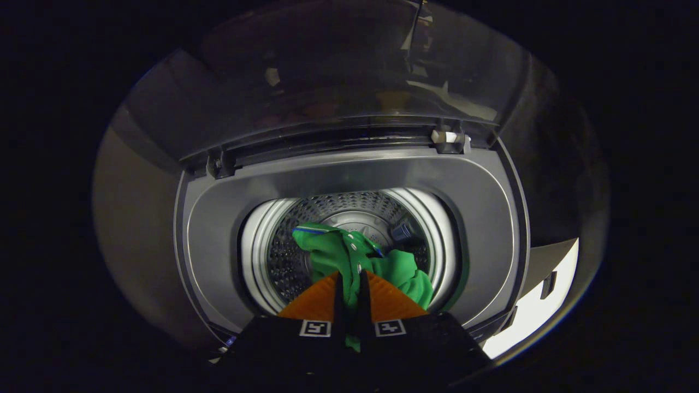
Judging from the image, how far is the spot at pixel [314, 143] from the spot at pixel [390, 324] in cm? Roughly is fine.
15 centimetres.

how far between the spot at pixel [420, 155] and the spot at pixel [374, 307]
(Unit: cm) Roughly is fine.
13 centimetres.

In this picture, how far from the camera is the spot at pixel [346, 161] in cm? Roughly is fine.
13 centimetres.

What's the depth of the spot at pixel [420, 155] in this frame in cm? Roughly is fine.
13 centimetres.

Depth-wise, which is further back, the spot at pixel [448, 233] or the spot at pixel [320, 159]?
The spot at pixel [448, 233].

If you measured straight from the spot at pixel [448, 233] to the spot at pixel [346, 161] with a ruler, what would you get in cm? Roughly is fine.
15 centimetres.

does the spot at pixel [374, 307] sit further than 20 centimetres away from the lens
No.

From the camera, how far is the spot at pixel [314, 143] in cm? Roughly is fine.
14 centimetres.

